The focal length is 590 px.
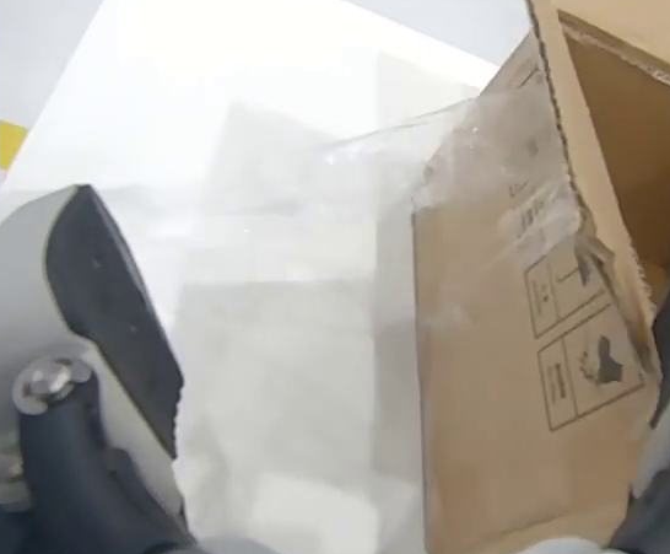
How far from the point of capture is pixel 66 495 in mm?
73

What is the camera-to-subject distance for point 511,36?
1.95m

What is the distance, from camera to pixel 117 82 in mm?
365

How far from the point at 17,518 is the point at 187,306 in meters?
0.23

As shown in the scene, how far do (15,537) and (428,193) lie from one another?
0.34 meters

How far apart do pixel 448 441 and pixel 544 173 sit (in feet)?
0.45

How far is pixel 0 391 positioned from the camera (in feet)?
0.27

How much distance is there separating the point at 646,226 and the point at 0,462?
0.43 m

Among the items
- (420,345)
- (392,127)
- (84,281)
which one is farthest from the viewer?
(392,127)

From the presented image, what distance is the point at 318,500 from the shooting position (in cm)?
28.6

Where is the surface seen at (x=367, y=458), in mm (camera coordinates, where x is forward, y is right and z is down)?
(305, 17, 90)

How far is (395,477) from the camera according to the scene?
30.5cm

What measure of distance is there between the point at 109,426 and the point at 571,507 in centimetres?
17.9

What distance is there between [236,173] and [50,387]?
11.80 inches

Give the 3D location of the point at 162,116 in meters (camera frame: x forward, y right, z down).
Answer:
(0.366, -0.107, -0.100)

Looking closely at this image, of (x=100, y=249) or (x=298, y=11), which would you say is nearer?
(x=100, y=249)

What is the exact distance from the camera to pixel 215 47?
41.5 cm

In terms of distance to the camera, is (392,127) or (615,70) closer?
(615,70)

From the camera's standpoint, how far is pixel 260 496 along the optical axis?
278 mm

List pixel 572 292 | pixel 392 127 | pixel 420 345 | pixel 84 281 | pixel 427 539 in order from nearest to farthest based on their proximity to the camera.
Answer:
pixel 84 281, pixel 572 292, pixel 427 539, pixel 420 345, pixel 392 127

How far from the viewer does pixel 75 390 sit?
0.08 m

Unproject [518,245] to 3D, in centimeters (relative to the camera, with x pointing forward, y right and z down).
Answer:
(27.0, 8.6, -1.5)

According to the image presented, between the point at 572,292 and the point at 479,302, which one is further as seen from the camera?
the point at 479,302
